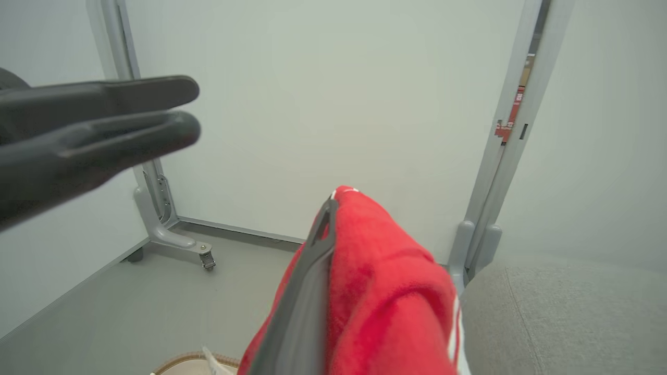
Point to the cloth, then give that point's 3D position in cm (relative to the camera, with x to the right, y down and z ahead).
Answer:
[385, 291], at (1.2, 2.4, 6.1)

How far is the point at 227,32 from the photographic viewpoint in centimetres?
61.6

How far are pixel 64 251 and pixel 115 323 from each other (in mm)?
215

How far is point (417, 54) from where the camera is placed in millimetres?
545

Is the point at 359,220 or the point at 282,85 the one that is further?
the point at 282,85

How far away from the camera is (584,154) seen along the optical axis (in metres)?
0.540

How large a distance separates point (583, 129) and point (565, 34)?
7.86 inches

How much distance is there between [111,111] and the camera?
0.345ft

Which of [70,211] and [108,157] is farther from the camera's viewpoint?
[70,211]

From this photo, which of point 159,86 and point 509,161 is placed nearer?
point 159,86

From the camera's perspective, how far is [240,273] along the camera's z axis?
788 millimetres

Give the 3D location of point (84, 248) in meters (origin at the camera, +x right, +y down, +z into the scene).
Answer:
(-0.622, 0.151, 0.613)

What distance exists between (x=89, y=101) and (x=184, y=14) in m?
0.712

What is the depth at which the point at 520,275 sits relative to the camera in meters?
0.365

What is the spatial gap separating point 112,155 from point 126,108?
0.174 feet

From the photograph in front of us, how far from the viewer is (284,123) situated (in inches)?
26.73

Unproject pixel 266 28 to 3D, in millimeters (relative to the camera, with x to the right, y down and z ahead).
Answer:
(-158, -376, 592)

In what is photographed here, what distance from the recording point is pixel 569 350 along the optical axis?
0.252 m
